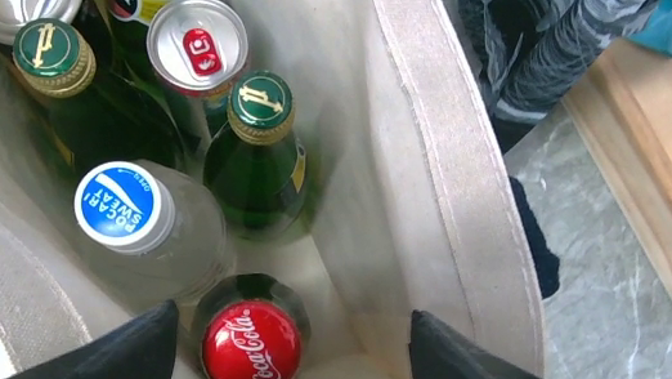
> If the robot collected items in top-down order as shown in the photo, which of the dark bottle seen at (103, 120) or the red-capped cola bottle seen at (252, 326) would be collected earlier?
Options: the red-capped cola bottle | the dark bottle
the dark bottle
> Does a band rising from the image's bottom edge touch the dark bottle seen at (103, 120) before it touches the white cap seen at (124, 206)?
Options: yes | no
no
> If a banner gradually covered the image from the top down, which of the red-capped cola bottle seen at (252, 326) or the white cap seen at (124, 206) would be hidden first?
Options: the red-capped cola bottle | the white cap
the white cap
